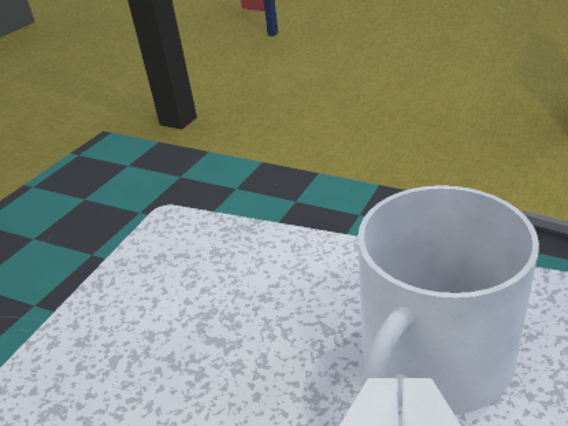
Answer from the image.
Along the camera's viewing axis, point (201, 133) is 221.1 cm out.
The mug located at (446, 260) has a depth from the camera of 36.6 cm.
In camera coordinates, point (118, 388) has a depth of 36.2 cm.
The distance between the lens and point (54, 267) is 46.1 cm.
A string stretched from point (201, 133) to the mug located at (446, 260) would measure 190.8 cm.
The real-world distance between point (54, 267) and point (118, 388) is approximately 13.5 cm.
